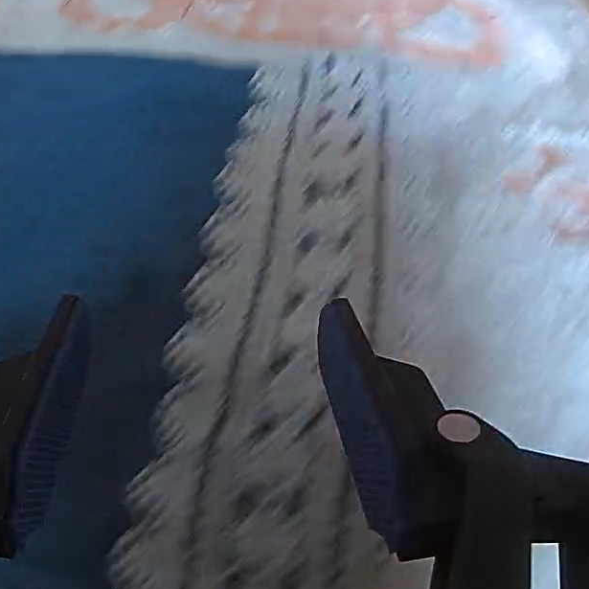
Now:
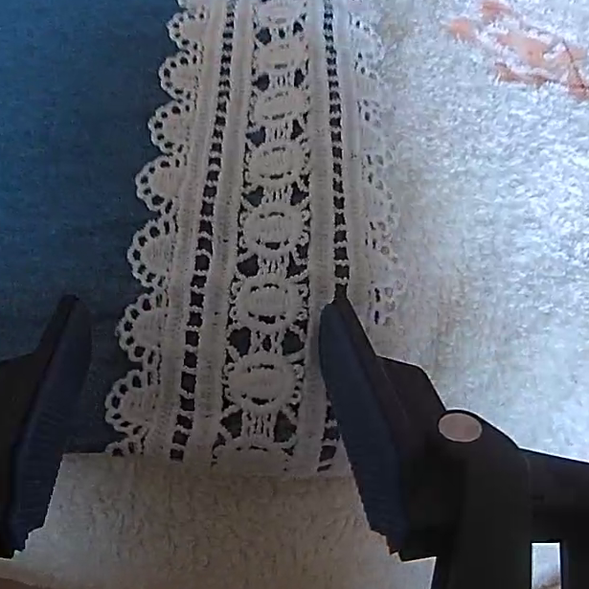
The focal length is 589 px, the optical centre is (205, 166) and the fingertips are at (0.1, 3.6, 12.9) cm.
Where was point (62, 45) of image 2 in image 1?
[110, 192]
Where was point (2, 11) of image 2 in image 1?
[52, 149]
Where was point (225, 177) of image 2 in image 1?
[257, 341]
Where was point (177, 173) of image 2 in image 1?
[211, 335]
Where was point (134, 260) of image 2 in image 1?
[156, 426]
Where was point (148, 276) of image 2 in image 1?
[165, 442]
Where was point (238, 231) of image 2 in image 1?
[267, 401]
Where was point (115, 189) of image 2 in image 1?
[148, 348]
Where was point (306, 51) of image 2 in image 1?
[355, 212]
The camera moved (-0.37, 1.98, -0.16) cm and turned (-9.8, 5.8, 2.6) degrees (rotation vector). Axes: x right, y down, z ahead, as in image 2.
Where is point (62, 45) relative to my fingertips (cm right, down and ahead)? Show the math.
In image 1: (110, 192)
Lens distortion: too large to triangulate
Depth by eye ≈ 19.3 cm
Right of the camera ≈ -4.8 cm
Down from the camera ≈ -4.1 cm
Offset = (right, down, depth) - fingertips = (-4.8, -4.1, 19.3) - (0.1, 3.6, 12.9) = (-4.9, -7.7, 6.4) cm
Between the fingers? no
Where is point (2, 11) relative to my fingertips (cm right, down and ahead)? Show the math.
In image 1: (52, 149)
Lens distortion: too large to triangulate
Depth by eye ≈ 20.9 cm
Right of the camera ≈ -7.7 cm
Down from the camera ≈ -5.9 cm
Offset = (right, down, depth) - fingertips = (-7.7, -5.9, 20.9) - (0.1, 3.6, 12.9) = (-7.8, -9.5, 8.0) cm
Between the fingers? no
